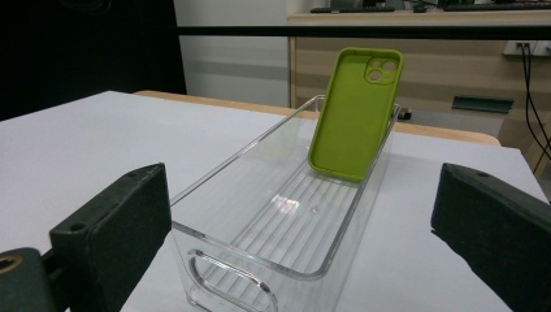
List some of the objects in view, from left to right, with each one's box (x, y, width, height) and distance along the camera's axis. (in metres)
clear plastic bin: [172, 96, 227, 216], 0.245 m
green phone case: [308, 48, 95, 133], 0.320 m

